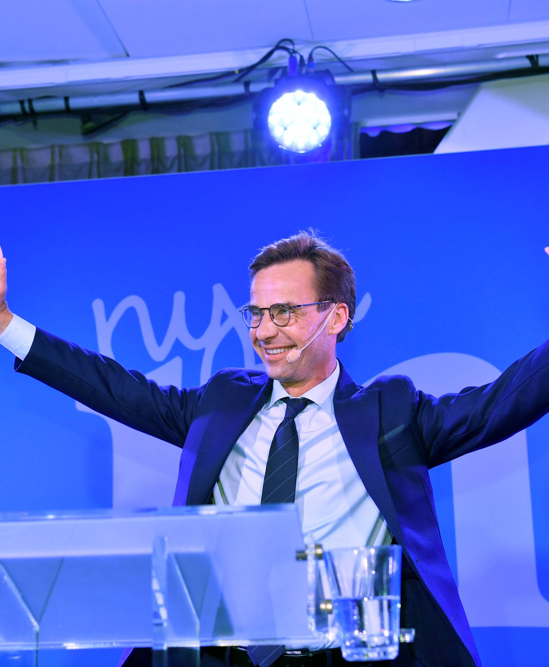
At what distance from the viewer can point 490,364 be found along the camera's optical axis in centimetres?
293

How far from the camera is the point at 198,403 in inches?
92.9

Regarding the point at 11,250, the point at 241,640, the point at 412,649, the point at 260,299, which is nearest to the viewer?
the point at 241,640

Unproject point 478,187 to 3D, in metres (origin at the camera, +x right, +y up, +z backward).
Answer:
(0.85, 0.60, -3.13)

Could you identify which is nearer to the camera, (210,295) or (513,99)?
(210,295)

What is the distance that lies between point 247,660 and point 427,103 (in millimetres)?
3198

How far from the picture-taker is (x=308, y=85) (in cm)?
329

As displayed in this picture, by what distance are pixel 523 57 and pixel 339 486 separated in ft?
8.43

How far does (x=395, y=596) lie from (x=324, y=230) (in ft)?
6.86

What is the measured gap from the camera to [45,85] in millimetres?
3770

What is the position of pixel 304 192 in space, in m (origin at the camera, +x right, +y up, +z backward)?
(0.13, 0.61, -3.24)

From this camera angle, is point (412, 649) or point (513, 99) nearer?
point (412, 649)

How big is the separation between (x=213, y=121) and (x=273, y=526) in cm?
344

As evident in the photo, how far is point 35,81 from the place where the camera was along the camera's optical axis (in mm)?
3764

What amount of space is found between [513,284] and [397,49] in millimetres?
1320

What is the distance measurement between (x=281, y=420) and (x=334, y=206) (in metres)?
1.27

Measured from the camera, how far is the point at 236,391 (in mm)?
2350

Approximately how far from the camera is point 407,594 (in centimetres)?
193

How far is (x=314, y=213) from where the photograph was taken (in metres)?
3.21

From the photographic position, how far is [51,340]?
2.19m

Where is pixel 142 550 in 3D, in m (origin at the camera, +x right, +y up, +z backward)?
(-0.22, -0.36, -1.26)

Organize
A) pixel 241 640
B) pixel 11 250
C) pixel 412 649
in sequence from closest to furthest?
pixel 241 640, pixel 412 649, pixel 11 250

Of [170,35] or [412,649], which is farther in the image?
[170,35]
